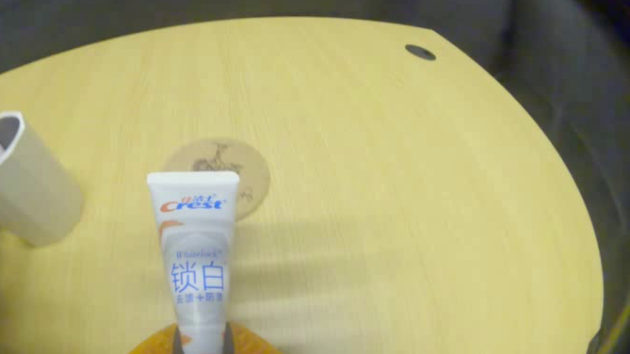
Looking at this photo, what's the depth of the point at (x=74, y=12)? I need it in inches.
16.0 in

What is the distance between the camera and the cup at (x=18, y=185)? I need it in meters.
0.128 m

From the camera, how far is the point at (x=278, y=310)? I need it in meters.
0.192 m

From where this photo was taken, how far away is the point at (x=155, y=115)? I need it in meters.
0.308 m

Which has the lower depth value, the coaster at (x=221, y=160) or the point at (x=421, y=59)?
the coaster at (x=221, y=160)

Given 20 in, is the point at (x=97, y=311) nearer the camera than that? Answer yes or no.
yes

